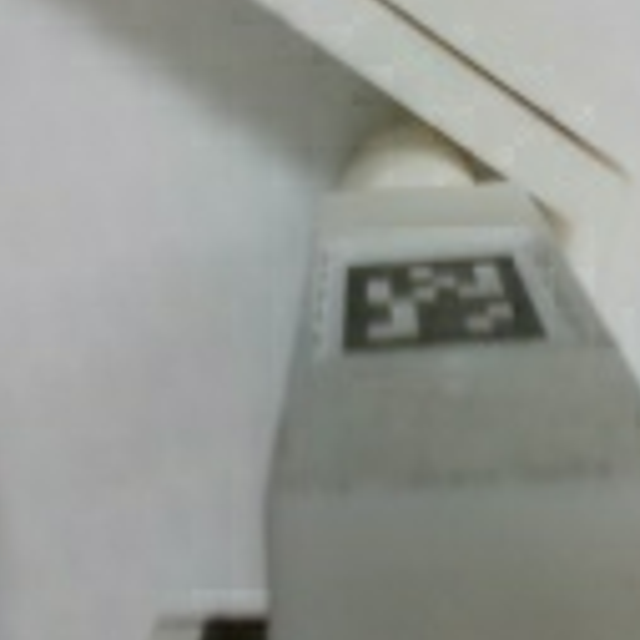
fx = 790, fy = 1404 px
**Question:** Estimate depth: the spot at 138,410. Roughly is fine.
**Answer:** 0.16 meters

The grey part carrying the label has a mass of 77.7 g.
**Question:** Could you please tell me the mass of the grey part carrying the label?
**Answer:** 77.7 g

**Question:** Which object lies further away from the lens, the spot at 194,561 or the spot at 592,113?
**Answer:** the spot at 194,561

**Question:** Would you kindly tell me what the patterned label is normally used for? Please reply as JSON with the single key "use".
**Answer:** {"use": "letting a camera identify and locate the thing it is attached to"}

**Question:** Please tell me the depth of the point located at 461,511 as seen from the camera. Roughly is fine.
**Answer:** 0.06 meters

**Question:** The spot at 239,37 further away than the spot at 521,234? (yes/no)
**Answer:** yes

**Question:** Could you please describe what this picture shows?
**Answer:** A blurry close-up shows a grey, tapering object with a black-and-white patterned marker on it, in front of a pale surface with a whitish, straight-edged piece at the upper right.

